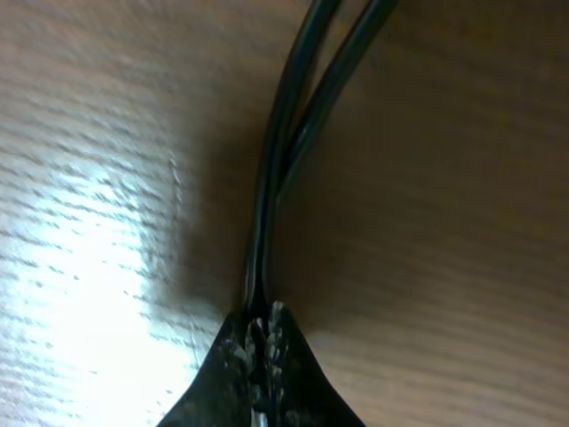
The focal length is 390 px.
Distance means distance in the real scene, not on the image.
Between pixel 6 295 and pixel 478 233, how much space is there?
0.378 ft

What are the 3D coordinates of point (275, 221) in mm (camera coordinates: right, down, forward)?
(-2, 2, 89)

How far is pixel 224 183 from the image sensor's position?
86 millimetres

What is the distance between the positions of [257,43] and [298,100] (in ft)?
0.046

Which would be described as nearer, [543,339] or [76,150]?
[76,150]

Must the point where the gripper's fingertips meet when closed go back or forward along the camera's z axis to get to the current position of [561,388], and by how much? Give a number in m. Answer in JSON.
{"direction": "forward", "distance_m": 0.018}

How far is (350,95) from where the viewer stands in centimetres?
8.3

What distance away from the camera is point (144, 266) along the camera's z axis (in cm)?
8.9

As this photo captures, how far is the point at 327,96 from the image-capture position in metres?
0.082

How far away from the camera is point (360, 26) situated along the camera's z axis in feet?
0.260

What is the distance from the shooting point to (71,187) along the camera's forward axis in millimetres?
82

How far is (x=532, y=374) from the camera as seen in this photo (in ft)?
0.363

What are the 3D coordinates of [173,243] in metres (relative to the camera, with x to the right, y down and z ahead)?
(-0.026, 0.007, 0.088)

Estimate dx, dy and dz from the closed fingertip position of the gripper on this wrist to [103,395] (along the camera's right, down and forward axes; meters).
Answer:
(-0.039, 0.014, 0.004)

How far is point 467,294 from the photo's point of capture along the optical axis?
0.101 m

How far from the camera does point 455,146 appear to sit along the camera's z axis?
89 mm

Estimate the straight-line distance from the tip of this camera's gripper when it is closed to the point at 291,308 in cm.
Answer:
1.5

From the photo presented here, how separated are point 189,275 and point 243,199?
0.023 meters

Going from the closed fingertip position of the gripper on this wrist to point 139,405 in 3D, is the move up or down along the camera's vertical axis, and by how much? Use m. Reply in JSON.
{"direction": "down", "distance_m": 0.017}

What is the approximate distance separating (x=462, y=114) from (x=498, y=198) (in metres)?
0.022

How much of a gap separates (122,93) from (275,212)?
4.2 centimetres

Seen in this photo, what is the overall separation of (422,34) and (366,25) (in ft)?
0.040

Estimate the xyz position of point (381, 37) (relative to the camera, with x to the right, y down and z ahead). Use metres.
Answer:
(0.020, -0.036, 0.081)

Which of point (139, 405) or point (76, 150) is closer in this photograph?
point (76, 150)

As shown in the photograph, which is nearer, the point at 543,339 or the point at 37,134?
the point at 37,134
